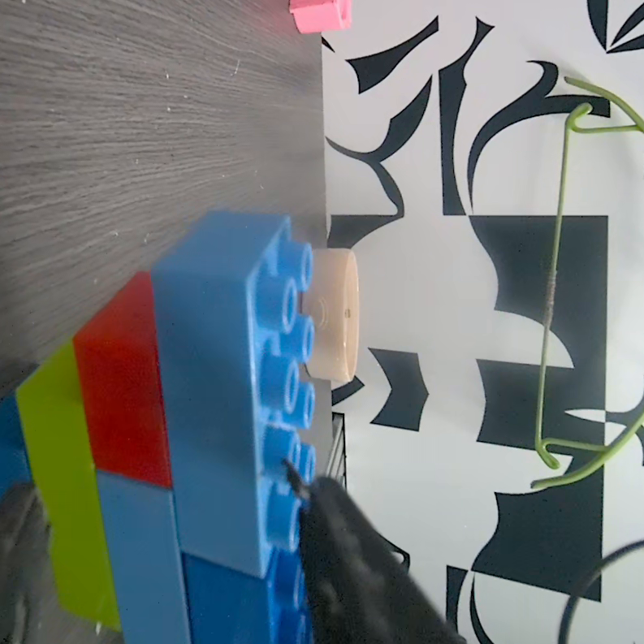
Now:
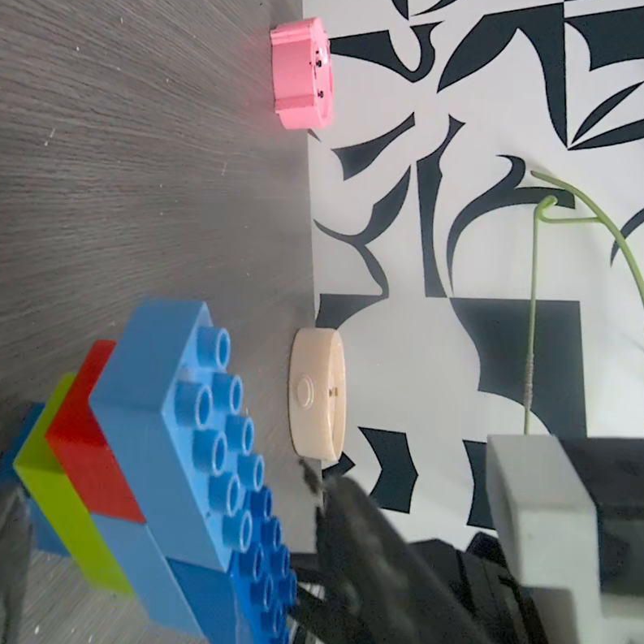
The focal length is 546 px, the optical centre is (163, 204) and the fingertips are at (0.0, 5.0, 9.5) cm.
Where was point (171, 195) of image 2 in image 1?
[179, 88]
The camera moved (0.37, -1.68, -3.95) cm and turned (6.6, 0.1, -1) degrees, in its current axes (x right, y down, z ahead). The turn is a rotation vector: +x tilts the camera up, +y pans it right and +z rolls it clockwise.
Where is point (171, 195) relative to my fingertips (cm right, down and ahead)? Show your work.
Match in image 1: (179, 88)
Lens distortion: small, but non-square pixels can throw off triangulation
Depth ~ 31.3 cm
Right of the camera = (x - centre x) * depth / focal length = (171 - 163) * 31.3 / 546 = 0.5 cm
Down from the camera = (y - centre y) * depth / focal length = (195 - 204) * 31.3 / 546 = -0.5 cm
From the fingertips = (right, down, depth) - fingertips = (0.5, -0.5, 31.3) - (0.0, 5.0, 9.5) = (0.5, -5.5, 21.8) cm
Between the fingers? no
